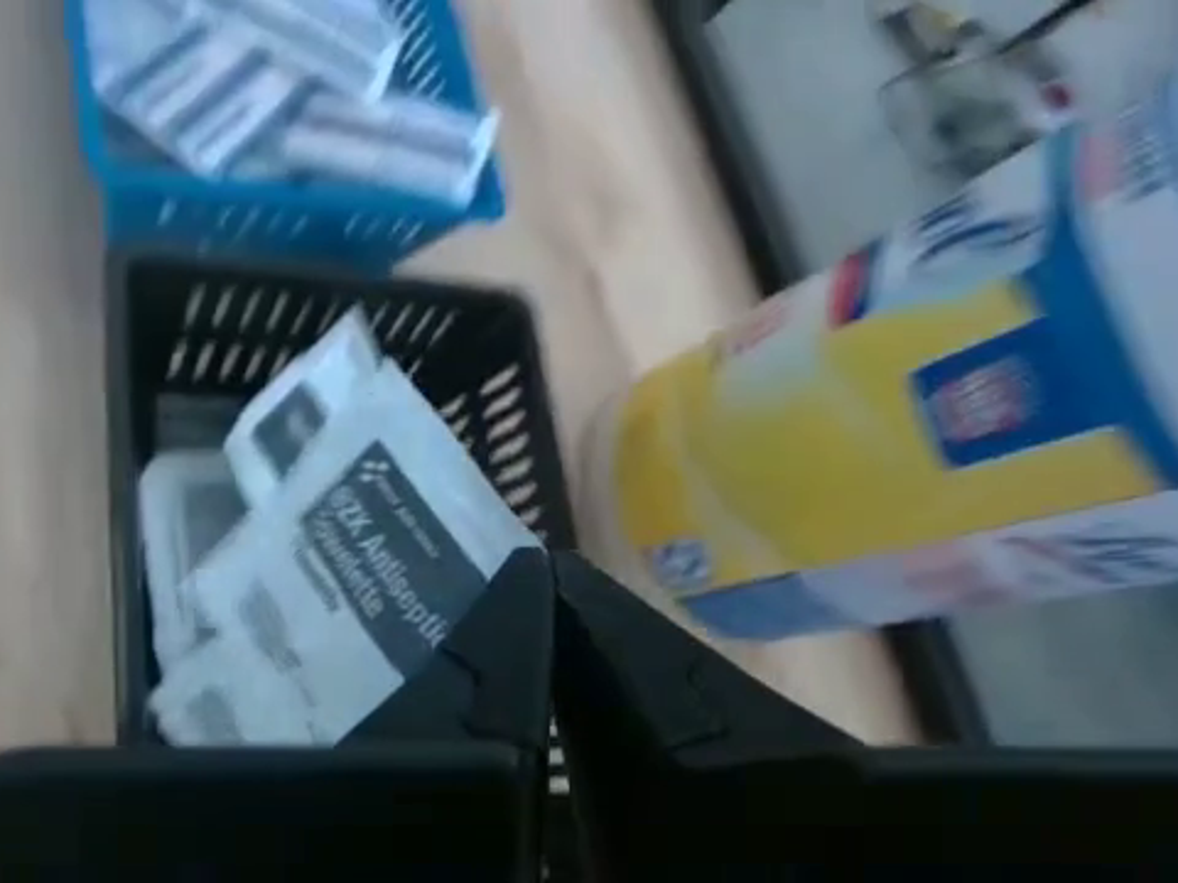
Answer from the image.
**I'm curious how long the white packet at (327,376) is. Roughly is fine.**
around 5cm

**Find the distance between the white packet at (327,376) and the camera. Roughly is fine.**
around 20cm

